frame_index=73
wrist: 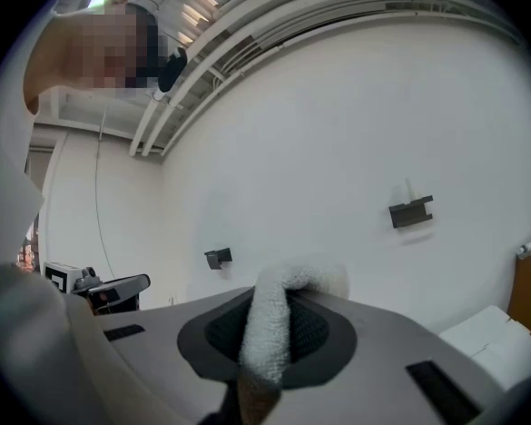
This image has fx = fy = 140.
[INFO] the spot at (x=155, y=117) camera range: 1.507 metres
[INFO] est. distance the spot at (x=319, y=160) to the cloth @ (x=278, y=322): 0.777 metres
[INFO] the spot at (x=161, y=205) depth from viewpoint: 1.816 metres
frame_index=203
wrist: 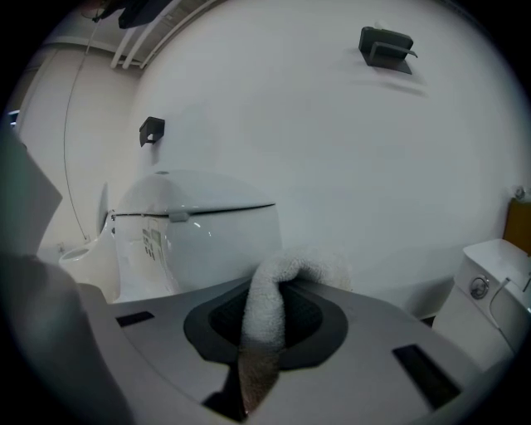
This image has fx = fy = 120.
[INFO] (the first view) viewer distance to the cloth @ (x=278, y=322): 0.076 metres
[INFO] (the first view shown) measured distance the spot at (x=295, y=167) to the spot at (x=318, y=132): 0.250 metres
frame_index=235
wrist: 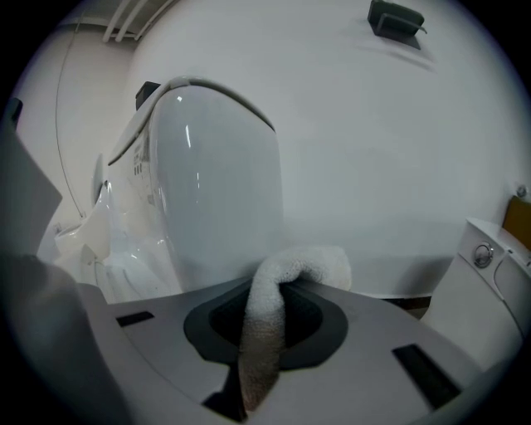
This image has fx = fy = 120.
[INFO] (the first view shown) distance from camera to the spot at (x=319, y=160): 0.701 metres
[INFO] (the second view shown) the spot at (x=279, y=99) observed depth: 0.313 metres
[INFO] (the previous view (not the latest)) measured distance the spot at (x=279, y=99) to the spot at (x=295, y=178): 0.269 metres
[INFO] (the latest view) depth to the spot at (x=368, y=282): 0.367 metres
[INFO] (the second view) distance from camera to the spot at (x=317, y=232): 0.355 metres
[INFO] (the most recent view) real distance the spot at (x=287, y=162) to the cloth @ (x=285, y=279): 0.333 metres
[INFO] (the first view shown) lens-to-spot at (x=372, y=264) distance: 0.534 metres
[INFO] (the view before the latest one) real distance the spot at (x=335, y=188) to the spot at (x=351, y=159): 0.092 metres
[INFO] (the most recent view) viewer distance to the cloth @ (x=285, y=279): 0.089 metres
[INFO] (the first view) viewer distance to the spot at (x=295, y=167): 0.770 metres
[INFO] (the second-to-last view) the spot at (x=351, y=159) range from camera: 0.284 metres
